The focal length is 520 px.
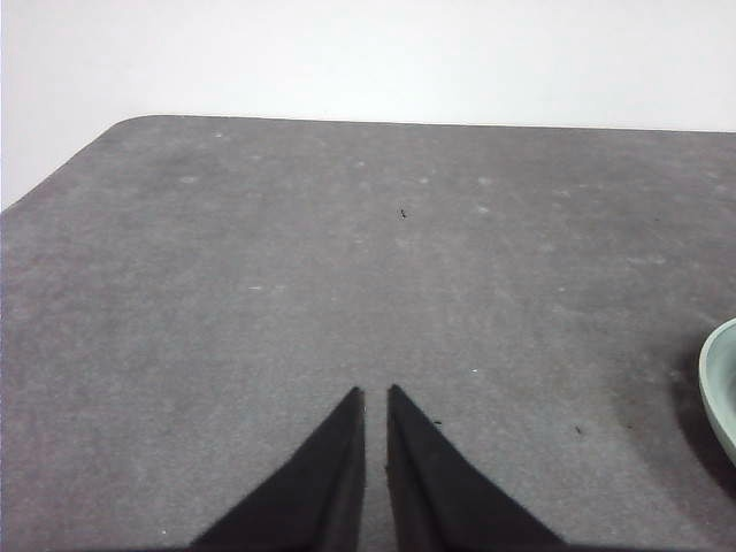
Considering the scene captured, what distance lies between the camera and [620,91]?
28.05 inches

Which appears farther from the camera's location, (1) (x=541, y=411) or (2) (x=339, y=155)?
(2) (x=339, y=155)

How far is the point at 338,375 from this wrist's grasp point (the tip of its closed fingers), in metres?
0.18

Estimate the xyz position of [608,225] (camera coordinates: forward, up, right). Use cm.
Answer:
(47.6, 4.6, 21.1)

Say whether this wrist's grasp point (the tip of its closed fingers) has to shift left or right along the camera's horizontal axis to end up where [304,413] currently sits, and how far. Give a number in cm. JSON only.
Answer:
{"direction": "left", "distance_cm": 3.9}

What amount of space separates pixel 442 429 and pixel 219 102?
0.58m

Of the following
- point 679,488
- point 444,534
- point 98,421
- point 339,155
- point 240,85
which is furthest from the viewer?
point 240,85

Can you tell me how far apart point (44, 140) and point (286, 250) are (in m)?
0.50

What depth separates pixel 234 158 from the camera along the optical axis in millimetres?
585

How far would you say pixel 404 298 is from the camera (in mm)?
367

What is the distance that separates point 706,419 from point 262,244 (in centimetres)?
32.2

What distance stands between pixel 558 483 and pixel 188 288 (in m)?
0.27

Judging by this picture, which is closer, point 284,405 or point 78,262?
point 284,405

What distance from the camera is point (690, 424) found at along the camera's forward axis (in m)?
0.28

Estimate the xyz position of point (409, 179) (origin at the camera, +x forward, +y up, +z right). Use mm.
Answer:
(552, 102, 35)

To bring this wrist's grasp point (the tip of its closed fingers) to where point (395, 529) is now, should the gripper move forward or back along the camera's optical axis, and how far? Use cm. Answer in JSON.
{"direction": "forward", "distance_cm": 9.9}

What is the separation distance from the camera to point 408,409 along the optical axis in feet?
0.35

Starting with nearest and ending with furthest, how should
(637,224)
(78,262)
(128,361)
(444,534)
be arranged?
(444,534)
(128,361)
(78,262)
(637,224)

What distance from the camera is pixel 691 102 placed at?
28.60 inches

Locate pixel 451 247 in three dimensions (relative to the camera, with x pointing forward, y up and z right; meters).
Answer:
(0.431, 0.024, 0.062)

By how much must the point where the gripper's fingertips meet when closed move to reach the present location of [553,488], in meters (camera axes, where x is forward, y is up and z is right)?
(0.119, -0.068, 0.081)

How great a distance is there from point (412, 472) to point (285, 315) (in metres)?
0.27

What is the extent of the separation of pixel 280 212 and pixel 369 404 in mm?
247

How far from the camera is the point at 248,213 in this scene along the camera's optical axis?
47.1 centimetres

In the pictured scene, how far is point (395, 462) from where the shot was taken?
0.10 m

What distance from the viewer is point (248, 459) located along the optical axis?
0.816 ft

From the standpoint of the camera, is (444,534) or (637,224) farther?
(637,224)
